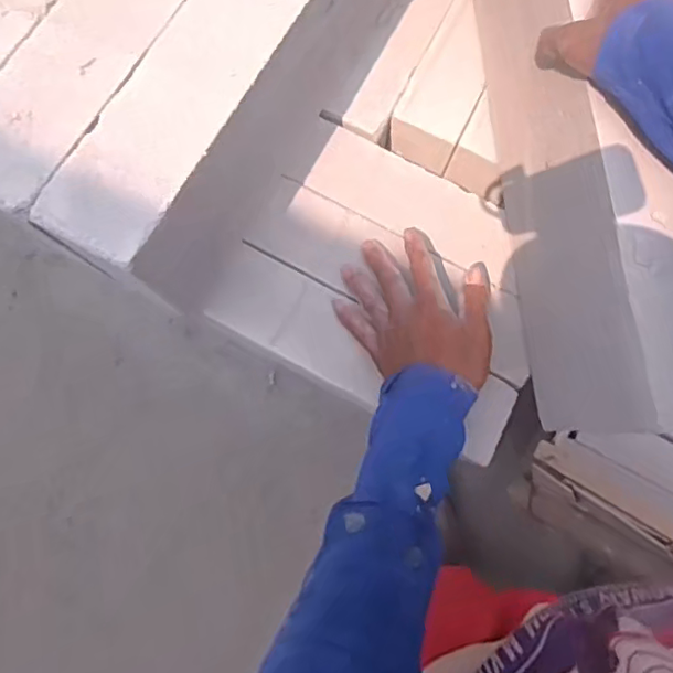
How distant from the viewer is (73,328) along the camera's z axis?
142.6 centimetres

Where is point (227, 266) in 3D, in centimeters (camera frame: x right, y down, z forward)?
(-9.9, -7.2, 61.7)

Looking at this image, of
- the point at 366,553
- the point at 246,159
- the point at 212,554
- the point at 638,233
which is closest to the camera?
the point at 638,233

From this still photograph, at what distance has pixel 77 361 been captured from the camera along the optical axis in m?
1.46

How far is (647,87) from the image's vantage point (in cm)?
36.4

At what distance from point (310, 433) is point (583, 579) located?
57.3 centimetres

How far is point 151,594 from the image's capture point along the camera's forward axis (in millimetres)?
1391

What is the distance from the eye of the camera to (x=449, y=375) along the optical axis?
503 mm

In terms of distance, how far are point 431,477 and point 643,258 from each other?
0.687ft

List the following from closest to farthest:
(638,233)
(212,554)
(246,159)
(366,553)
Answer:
1. (638,233)
2. (366,553)
3. (246,159)
4. (212,554)

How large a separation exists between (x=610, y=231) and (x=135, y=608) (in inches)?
49.00

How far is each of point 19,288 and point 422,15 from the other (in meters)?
1.07

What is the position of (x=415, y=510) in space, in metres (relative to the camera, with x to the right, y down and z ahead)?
(0.056, 0.109, 0.459)

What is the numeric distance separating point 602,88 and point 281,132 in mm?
307

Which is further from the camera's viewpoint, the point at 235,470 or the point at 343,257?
the point at 235,470

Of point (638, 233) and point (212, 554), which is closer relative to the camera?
point (638, 233)

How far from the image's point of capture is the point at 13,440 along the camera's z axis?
144.7 centimetres

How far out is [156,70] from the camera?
0.42 meters

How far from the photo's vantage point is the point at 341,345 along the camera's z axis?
1.994 ft

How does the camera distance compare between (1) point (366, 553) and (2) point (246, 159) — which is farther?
(2) point (246, 159)

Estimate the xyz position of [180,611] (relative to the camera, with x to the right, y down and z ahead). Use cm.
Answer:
(-28.3, 49.4, 139.5)

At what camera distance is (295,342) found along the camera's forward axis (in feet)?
2.02

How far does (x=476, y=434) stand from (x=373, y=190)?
0.25m
